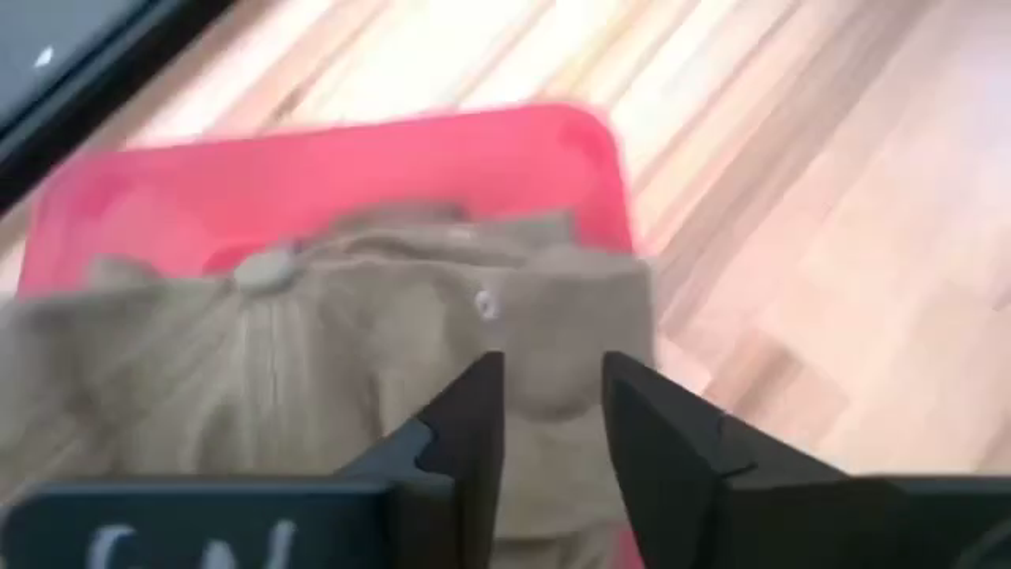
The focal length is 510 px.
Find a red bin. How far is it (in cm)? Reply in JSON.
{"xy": [330, 158], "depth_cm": 23.9}
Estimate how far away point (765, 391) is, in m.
0.204
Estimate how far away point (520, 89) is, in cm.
24.5
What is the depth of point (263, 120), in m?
0.247
